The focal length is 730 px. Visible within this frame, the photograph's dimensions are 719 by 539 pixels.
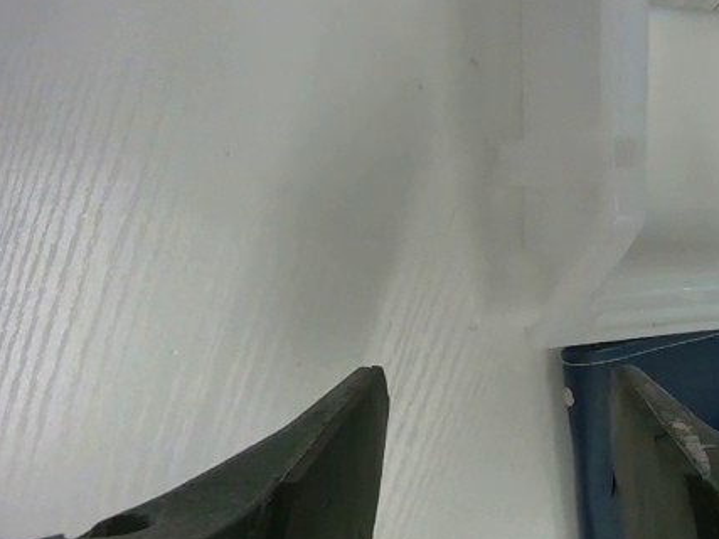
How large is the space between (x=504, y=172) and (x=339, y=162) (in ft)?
0.18

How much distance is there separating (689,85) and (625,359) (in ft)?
0.34

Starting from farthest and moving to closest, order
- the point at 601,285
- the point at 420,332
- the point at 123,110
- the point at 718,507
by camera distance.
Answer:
the point at 420,332
the point at 123,110
the point at 601,285
the point at 718,507

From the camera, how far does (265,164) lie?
0.746 feet

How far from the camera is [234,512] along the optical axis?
3.16 inches

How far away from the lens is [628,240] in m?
0.17

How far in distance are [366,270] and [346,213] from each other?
19 mm

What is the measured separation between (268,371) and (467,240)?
0.08 meters

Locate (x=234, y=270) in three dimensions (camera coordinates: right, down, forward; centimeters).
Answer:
(-3.6, 0.0, 22.9)

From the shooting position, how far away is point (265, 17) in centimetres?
22.4

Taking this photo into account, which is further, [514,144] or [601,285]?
[514,144]

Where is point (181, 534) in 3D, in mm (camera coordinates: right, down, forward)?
(-17, 26, 73)

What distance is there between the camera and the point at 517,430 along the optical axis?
0.25m

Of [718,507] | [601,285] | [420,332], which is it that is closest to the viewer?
[718,507]

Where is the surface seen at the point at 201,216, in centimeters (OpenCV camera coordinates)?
(-4.5, -1.5, 22.6)

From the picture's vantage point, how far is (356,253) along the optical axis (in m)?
0.23

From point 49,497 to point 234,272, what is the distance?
8.3 centimetres

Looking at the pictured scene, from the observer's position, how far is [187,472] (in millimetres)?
232

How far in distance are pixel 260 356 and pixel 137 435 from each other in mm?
41

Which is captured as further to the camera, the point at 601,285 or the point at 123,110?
the point at 123,110

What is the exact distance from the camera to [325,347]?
23.6 centimetres

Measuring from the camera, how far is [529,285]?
0.24 metres

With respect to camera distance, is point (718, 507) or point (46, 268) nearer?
point (718, 507)
